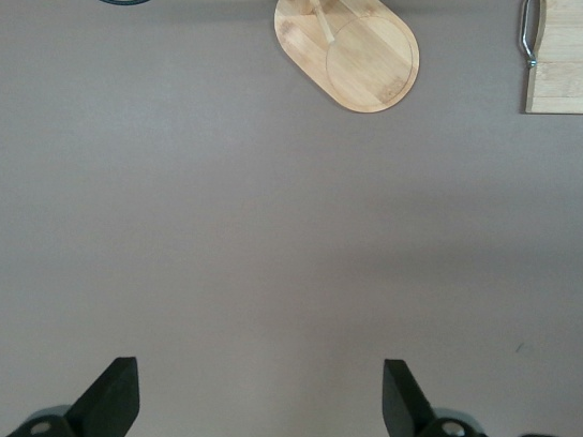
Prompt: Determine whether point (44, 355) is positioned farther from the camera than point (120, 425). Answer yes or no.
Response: Yes

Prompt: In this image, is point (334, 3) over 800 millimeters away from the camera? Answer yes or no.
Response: No

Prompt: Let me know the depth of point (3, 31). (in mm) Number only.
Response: 595

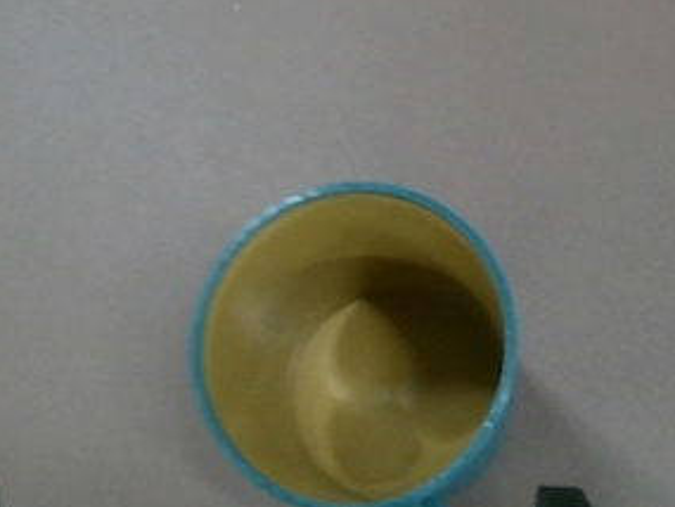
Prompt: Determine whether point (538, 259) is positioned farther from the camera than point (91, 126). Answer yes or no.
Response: No

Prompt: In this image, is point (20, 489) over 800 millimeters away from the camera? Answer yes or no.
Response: No

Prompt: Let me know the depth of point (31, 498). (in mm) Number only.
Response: 334

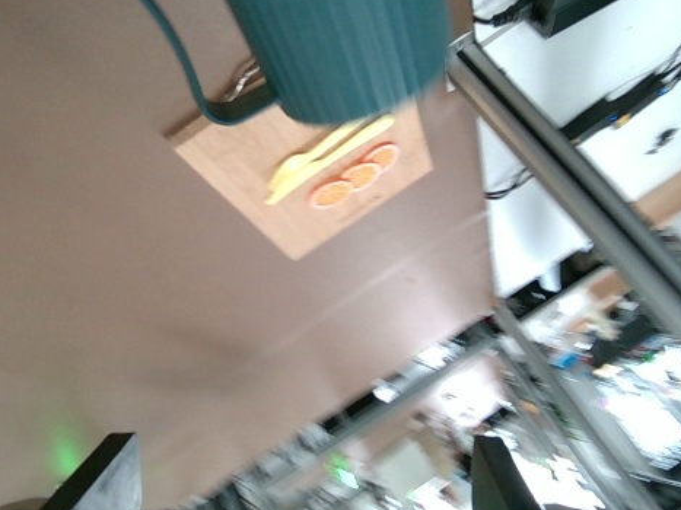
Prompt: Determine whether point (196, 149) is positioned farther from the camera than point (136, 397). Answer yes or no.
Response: No

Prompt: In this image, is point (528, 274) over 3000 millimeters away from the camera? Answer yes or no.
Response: No

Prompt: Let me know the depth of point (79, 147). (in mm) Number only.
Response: 485

